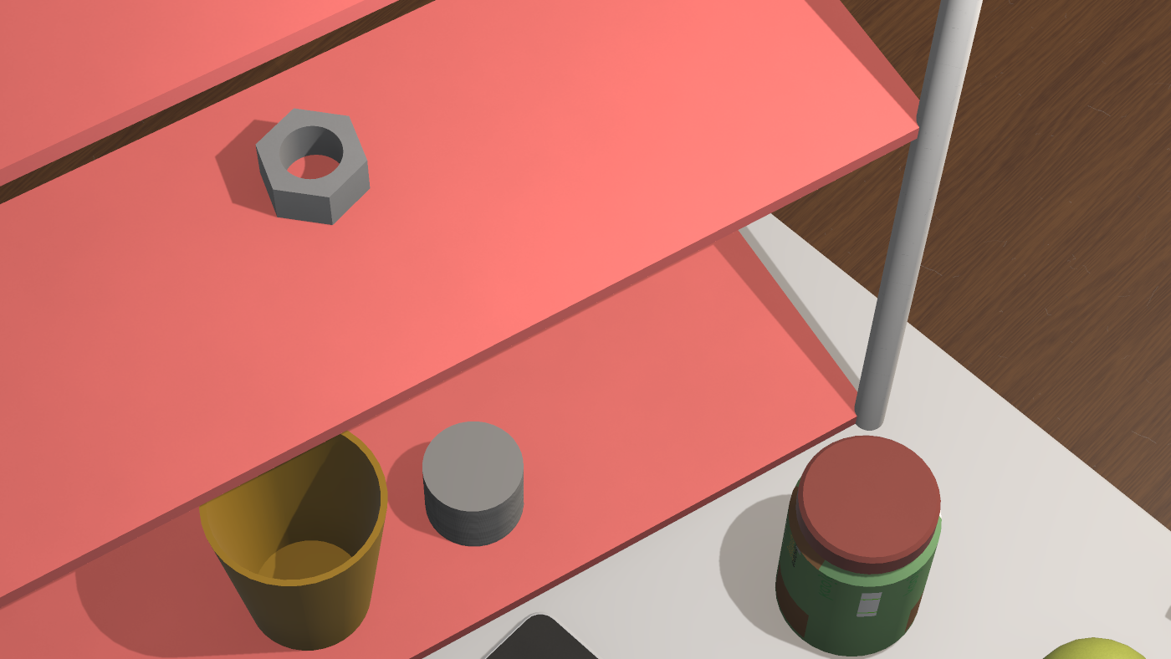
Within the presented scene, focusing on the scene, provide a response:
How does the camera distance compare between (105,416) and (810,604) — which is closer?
(105,416)

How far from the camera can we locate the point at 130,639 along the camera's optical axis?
124.7 cm

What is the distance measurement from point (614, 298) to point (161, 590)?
10.35 inches

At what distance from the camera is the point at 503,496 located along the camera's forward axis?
1.245 m

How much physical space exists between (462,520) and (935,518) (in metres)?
0.219

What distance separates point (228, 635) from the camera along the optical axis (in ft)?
4.097

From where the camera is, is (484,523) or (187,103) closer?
(484,523)

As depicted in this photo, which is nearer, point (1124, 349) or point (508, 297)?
point (508, 297)

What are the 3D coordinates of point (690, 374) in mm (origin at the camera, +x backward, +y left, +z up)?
(-1321, -51, -22)

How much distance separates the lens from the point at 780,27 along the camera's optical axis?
1120 mm

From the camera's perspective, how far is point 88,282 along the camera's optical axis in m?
1.055

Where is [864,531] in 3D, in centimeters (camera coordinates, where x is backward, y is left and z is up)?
(-117.4, -12.0, -8.7)

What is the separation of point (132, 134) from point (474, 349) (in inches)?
44.64

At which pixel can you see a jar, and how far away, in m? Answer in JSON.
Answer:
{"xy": [858, 545], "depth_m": 1.171}

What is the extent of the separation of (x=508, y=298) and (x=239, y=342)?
10.4 centimetres

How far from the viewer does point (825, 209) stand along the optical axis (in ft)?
6.878

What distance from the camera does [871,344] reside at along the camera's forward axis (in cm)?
125.0

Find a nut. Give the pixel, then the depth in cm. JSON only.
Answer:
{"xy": [304, 142], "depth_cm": 107.7}

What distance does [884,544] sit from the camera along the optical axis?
117.1 centimetres
